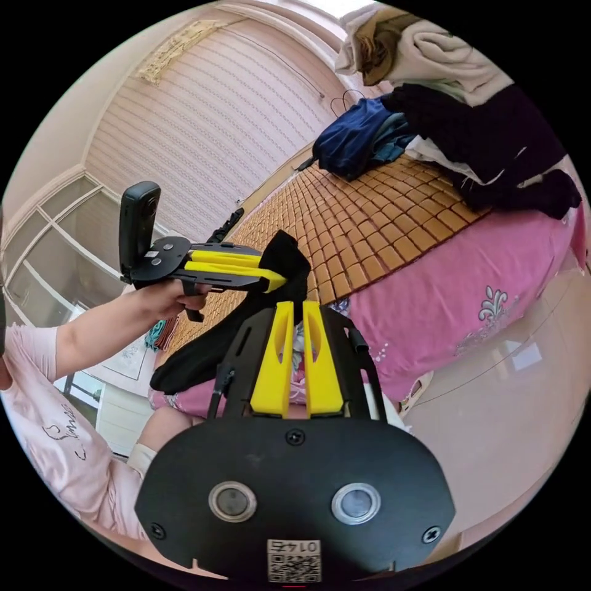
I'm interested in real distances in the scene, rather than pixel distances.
- Compute the norm of the vector from the spot at pixel column 265, row 191 to the spot at pixel column 232, row 264.
- roughly 120.4 cm
- The spot at pixel column 270, row 215 is how far from the camera?
- roughly 62.0 cm
- Give the depth of the spot at pixel column 232, row 264 relative to the camera.
- roughly 18.0 cm
- Any idea how far the spot at pixel column 325, row 344 is from the spot at pixel column 270, row 215?
- roughly 65.4 cm
- From where this photo was taken, how far away is the spot at pixel column 316, row 298?
- roughly 24.4 cm
- closest to cam between the spot at pixel column 325, row 344 and the spot at pixel column 265, row 191?
- the spot at pixel column 325, row 344
